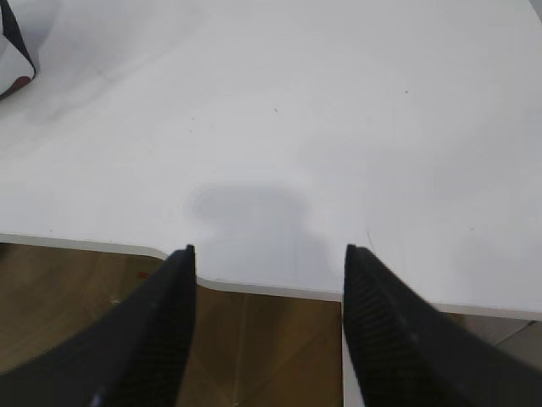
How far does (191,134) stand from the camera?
415 mm

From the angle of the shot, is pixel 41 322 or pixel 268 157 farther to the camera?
pixel 41 322

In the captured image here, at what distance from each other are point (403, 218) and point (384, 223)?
0.019 metres

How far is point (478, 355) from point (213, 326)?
44.54 inches

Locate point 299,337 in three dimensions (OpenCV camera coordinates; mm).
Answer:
(72, 405, 1127)

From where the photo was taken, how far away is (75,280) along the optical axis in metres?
1.170

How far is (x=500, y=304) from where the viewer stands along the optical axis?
0.333 meters

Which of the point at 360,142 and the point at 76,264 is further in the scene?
the point at 76,264

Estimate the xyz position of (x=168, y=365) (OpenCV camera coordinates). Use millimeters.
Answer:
(-23, 40, 93)

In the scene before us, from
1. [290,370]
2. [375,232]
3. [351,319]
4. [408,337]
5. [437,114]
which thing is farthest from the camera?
[290,370]

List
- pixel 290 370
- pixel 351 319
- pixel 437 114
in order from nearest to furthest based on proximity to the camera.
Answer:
pixel 351 319 → pixel 437 114 → pixel 290 370

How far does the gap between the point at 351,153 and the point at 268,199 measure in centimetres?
10.1

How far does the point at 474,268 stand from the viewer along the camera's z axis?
351 millimetres

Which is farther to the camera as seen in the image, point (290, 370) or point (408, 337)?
point (290, 370)

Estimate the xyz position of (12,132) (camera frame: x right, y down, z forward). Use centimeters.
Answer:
(-24.8, -5.2, 40.0)

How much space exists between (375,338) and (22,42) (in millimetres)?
469

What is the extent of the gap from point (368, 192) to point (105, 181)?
0.790 ft

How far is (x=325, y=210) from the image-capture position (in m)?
0.374

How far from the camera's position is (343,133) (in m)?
0.430

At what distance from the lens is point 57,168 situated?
38.0cm

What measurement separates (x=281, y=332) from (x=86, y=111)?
34.50 inches

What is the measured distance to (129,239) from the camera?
0.344 metres

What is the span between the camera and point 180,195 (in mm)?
372
